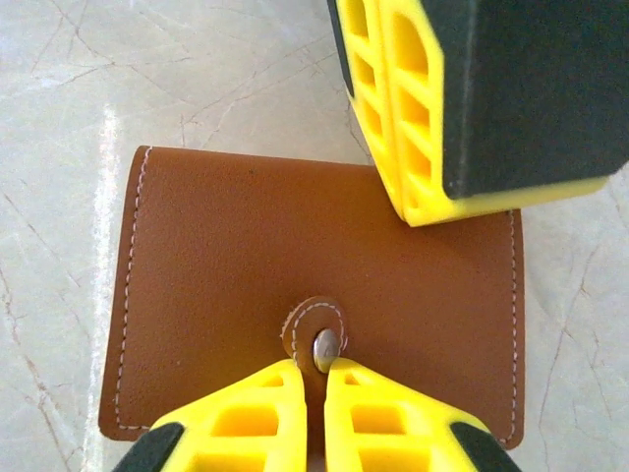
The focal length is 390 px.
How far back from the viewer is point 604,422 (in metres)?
0.118

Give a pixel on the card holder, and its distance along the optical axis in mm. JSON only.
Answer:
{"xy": [246, 256], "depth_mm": 93}

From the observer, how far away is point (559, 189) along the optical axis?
7.0cm

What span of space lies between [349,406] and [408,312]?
3.4 cm

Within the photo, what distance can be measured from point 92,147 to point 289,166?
61 mm

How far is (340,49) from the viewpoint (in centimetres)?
8.5

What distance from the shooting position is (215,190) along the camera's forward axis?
0.094m

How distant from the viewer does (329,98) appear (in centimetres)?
12.2

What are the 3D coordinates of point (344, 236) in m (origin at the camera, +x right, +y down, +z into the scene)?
(0.009, 0.000, 0.097)

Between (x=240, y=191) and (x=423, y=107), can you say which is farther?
(x=240, y=191)

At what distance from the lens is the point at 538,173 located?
0.064 m

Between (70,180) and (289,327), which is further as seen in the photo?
(70,180)

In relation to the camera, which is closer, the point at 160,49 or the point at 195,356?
the point at 195,356

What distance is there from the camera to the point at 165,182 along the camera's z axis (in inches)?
3.68

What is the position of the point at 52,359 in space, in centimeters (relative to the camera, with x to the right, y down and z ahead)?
(-7.1, 3.4, 10.5)

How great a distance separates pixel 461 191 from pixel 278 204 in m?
0.047

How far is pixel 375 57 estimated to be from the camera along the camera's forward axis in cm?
6.9
